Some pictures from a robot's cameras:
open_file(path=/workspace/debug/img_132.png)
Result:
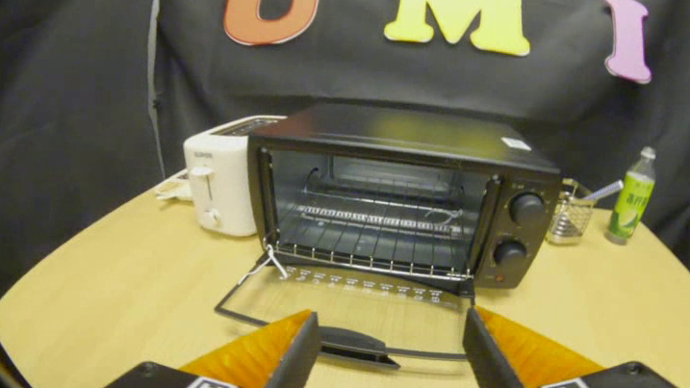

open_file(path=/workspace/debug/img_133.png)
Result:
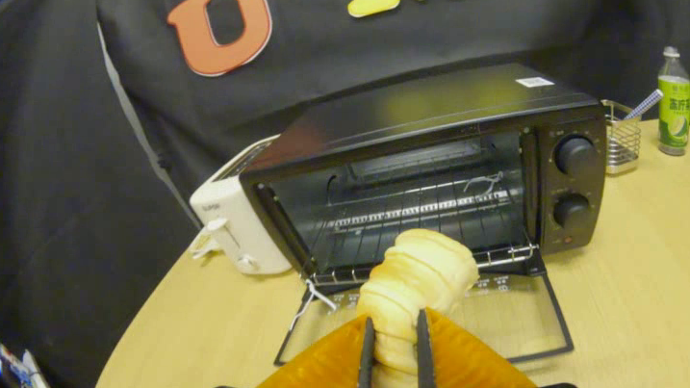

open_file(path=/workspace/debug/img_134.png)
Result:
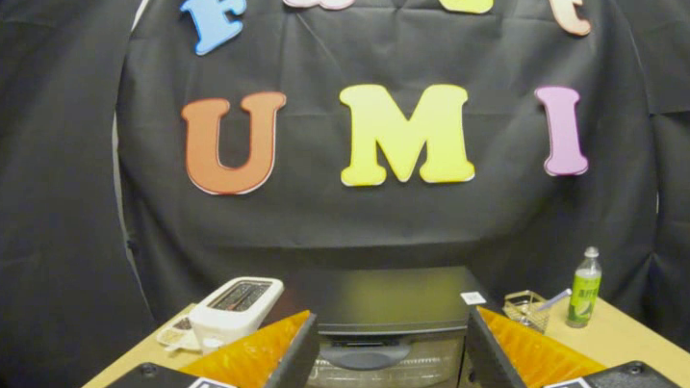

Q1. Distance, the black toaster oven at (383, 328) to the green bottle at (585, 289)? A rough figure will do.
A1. about 45cm

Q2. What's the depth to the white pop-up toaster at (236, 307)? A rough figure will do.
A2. about 47cm

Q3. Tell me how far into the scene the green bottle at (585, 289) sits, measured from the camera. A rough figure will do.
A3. about 47cm

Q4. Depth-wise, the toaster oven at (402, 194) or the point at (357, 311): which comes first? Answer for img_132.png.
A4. the point at (357, 311)

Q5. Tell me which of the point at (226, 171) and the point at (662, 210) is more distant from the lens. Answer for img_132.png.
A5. the point at (662, 210)

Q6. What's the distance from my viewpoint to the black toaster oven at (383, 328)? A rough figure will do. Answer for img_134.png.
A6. about 34cm

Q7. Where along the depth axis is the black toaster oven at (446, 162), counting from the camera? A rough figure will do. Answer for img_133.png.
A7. about 46cm

